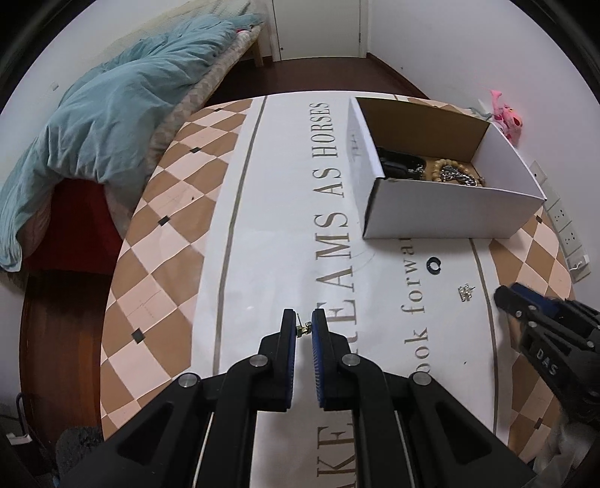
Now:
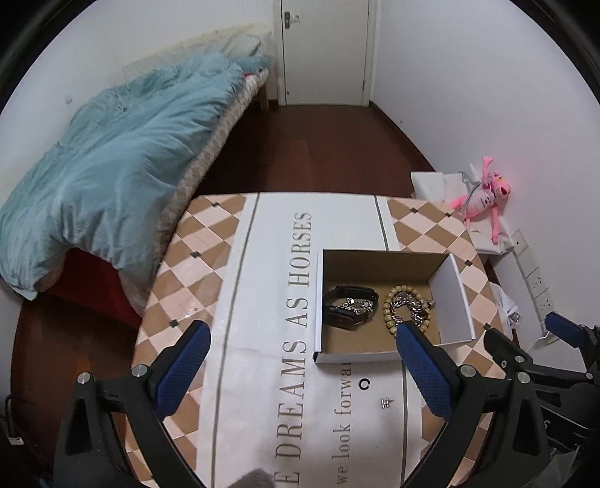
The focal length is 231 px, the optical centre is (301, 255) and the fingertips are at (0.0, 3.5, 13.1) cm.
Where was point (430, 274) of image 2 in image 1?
[473, 152]
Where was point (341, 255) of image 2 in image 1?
[378, 105]
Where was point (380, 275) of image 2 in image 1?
[420, 149]
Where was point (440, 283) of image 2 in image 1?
[487, 156]
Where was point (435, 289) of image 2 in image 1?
[482, 165]
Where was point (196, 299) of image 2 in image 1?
[194, 188]
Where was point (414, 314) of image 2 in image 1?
[467, 185]
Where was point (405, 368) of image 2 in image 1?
[476, 251]
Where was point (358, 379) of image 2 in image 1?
[425, 259]
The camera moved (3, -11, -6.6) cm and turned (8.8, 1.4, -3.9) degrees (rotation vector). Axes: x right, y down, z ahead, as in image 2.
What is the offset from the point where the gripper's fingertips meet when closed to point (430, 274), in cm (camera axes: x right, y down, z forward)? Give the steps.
Match in image 1: (473, 152)
Lens distortion: too large to triangulate
Estimated depth: about 29.6 cm
Right of the camera: about 18.7 cm
Down from the camera: about 2.9 cm
From the fingertips = (right, down, depth) - fingertips = (18.7, 2.9, 29.6) - (0.0, 3.5, 13.1) = (18.7, -0.6, 16.5) cm
Would closing now pinch that exact spot? no
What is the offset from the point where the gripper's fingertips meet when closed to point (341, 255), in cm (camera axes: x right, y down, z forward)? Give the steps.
Match in image 1: (378, 105)
Lens distortion: too large to triangulate
Estimated depth: about 27.1 cm
Right of the camera = (x - centre x) * depth / focal length = (341 - 301) * 27.1 / 231 = 4.7 cm
Down from the camera = (y - centre y) * depth / focal length = (255 - 255) * 27.1 / 231 = 0.0 cm
From the fingertips = (right, down, depth) - fingertips = (4.7, 0.0, 27.1) - (0.0, 3.5, 13.1) = (4.7, -3.5, 14.0) cm
Would closing now pinch that exact spot? no
